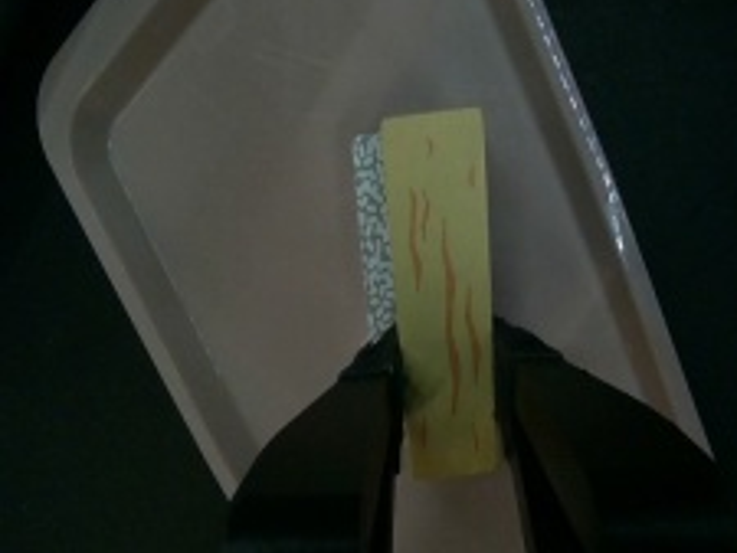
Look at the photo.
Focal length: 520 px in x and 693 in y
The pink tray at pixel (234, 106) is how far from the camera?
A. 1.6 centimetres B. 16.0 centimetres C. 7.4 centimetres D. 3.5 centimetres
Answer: B.
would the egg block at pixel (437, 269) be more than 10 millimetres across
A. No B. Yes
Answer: B.
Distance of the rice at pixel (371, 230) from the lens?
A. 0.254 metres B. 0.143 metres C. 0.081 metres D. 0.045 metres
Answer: B.
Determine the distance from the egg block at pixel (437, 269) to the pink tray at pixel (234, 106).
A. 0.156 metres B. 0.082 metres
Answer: B.
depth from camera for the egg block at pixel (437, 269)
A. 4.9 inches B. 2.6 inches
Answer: A.
